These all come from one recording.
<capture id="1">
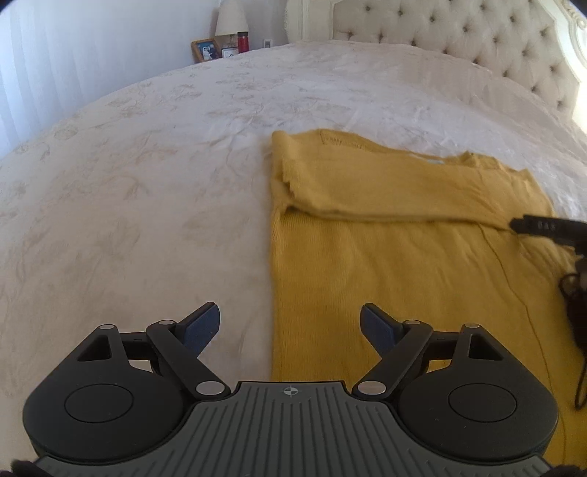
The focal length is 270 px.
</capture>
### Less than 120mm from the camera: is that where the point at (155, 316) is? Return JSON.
{"value": false}

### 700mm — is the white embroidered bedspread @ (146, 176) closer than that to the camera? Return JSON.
{"value": true}

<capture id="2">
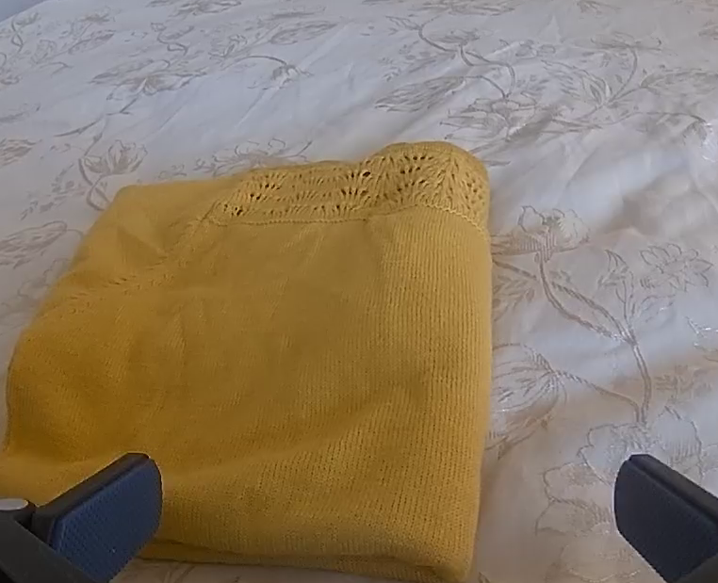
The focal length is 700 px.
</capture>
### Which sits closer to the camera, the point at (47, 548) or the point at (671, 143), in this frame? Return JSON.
{"value": "point at (47, 548)"}

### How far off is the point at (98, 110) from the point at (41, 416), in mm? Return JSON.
{"value_mm": 391}

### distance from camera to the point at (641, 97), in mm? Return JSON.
{"value_mm": 425}

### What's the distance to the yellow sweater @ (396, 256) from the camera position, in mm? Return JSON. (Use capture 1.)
{"value_mm": 196}

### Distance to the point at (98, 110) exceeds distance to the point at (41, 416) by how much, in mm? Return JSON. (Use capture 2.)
{"value_mm": 316}

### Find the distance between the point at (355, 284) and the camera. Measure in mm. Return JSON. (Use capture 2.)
{"value_mm": 280}

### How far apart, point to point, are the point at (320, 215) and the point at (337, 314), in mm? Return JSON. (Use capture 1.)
{"value_mm": 94}

